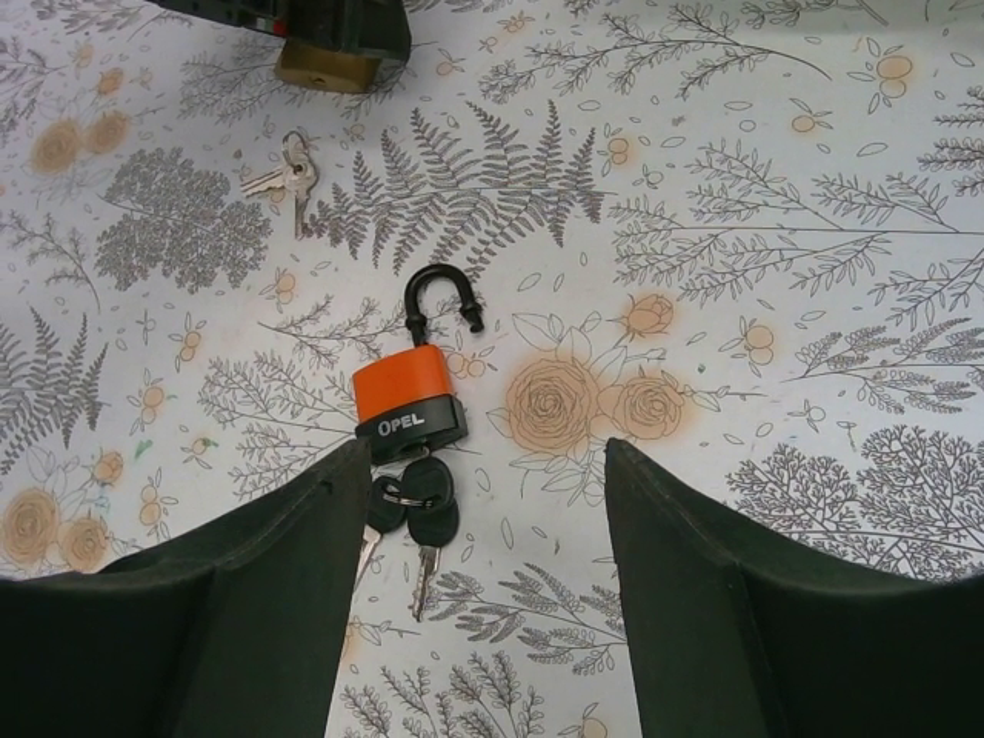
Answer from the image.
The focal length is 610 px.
how far from the key near (428, 483) are the gripper tips right now
In centimetres, please.
10.5 cm
How much farther forward along the gripper's pointing direction is the padlock near (408, 408) than the fingertips? In centimetres, please.
7.0 cm
gripper has to go left to reach the padlock near (408, 408)? Return a boolean.
True
